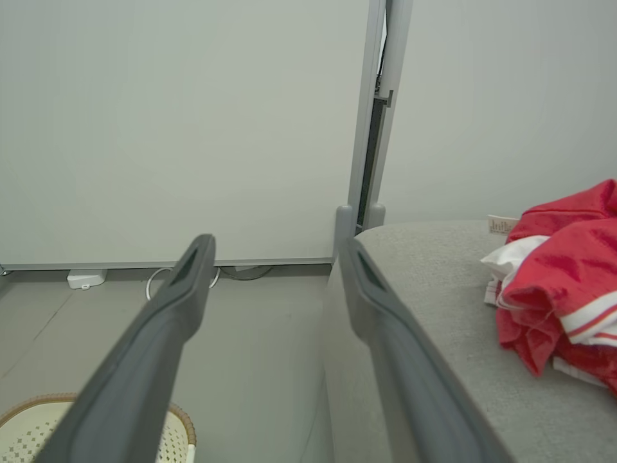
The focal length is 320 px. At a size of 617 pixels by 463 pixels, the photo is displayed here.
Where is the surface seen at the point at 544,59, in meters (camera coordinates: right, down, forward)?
(0.466, -0.340, 0.637)

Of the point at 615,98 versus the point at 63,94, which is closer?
the point at 63,94

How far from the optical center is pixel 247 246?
81.5 centimetres

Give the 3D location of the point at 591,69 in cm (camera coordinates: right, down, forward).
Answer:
(57.6, -33.0, 65.4)

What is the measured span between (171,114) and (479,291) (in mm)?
622

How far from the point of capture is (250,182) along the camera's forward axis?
28.41 inches

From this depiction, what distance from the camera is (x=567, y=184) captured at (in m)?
0.800

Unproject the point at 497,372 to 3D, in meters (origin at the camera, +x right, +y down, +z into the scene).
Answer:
(0.155, 0.116, 0.267)

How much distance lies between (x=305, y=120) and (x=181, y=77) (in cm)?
26.2

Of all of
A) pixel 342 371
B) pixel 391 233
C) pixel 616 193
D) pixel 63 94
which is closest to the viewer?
pixel 616 193

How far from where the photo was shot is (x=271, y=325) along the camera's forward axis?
0.753 m

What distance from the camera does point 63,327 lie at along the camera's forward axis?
697 mm

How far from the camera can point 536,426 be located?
9.02 inches

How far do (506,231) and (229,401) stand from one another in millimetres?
545

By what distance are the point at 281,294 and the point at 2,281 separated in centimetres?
81.9

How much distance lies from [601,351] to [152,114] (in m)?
0.736

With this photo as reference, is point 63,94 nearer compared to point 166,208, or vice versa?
point 63,94

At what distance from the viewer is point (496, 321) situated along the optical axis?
11.80 inches

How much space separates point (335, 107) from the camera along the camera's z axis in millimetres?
655

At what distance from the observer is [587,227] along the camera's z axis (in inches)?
9.70

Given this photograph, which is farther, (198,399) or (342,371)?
(198,399)

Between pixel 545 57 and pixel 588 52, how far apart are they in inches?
3.46

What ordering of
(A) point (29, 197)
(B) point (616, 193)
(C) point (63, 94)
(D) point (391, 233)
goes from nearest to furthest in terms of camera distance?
(B) point (616, 193), (D) point (391, 233), (C) point (63, 94), (A) point (29, 197)
